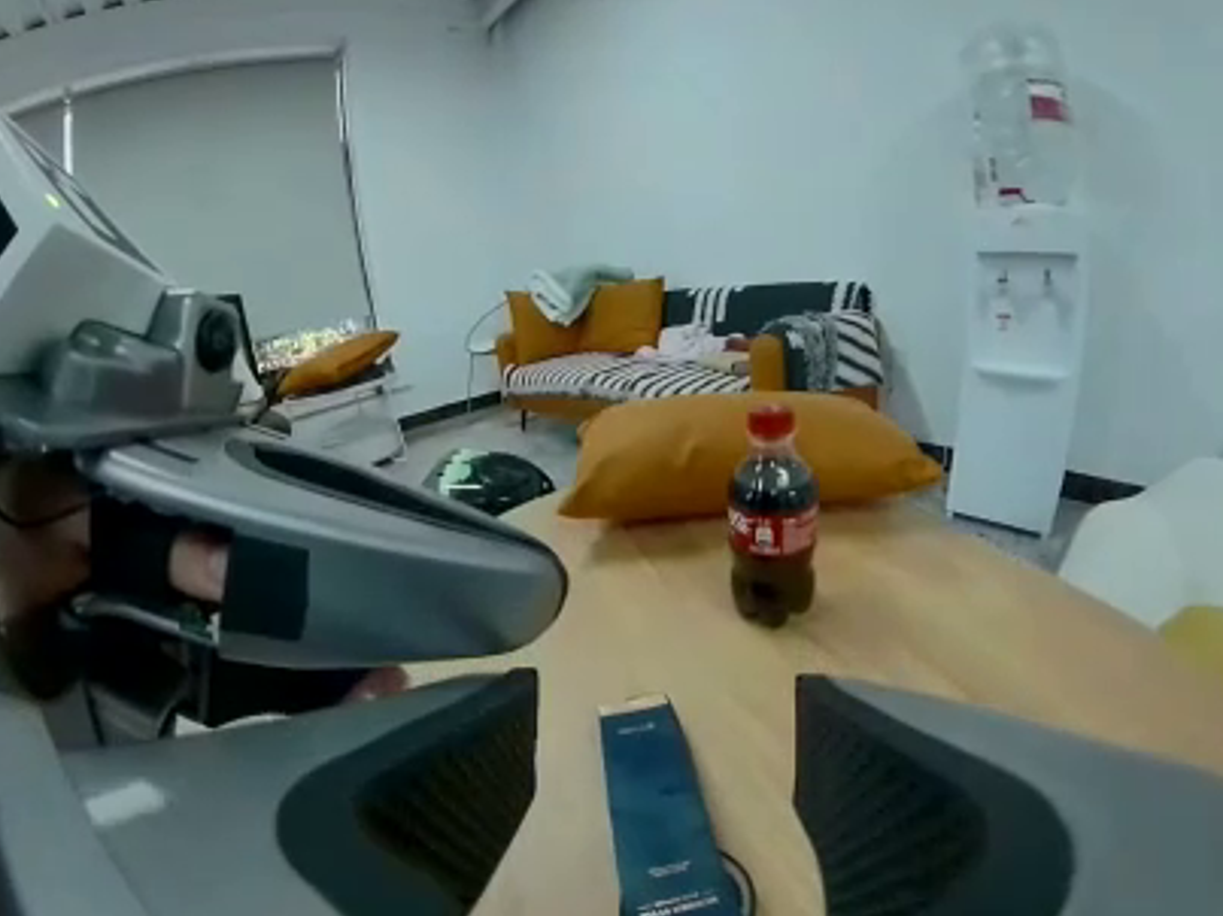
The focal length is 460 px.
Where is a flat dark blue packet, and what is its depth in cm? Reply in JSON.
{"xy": [675, 862], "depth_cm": 14.6}
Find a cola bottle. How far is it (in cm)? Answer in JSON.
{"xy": [769, 517], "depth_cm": 27.5}
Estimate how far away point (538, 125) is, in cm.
239.7
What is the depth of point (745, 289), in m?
1.793
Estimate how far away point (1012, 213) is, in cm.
85.6
